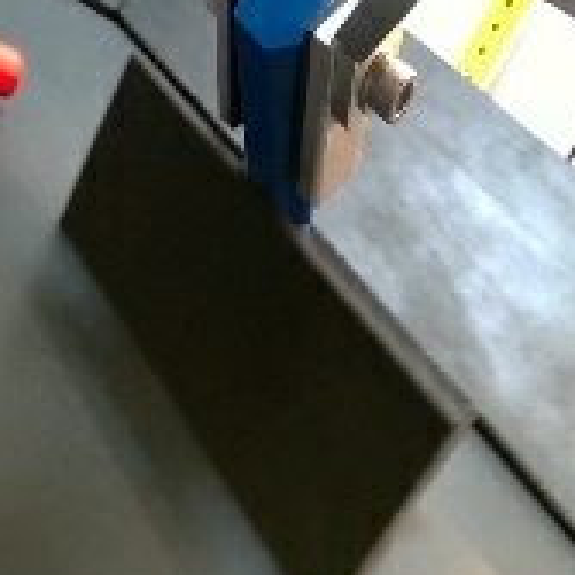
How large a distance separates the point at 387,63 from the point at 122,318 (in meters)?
0.093

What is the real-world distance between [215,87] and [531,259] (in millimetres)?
265

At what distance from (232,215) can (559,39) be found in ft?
1.603

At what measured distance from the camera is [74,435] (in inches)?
4.52

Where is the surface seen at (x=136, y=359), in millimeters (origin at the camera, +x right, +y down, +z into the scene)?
(-42, 15, 149)

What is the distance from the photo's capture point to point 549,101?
515mm

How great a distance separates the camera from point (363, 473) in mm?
124

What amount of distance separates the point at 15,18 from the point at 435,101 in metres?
0.322

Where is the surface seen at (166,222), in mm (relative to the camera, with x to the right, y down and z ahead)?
(-34, -14, 150)

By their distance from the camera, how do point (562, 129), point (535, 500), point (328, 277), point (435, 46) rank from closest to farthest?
1. point (328, 277)
2. point (535, 500)
3. point (562, 129)
4. point (435, 46)

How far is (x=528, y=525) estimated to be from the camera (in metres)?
0.281

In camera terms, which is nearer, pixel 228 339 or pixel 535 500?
pixel 228 339

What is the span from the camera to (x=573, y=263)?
389mm

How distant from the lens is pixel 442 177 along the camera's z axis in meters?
0.416

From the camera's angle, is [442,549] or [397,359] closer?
[397,359]

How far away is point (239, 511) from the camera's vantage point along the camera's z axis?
0.136m

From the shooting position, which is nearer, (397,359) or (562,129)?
(397,359)

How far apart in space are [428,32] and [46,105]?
1.460ft

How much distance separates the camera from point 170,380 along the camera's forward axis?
14.9cm

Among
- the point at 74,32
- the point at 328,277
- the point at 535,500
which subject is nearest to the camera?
the point at 328,277

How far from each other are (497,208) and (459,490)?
20.9cm

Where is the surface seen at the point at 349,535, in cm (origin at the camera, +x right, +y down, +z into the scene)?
(1.4, 4.2, 12.5)

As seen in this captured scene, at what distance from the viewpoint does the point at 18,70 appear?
0.631 feet
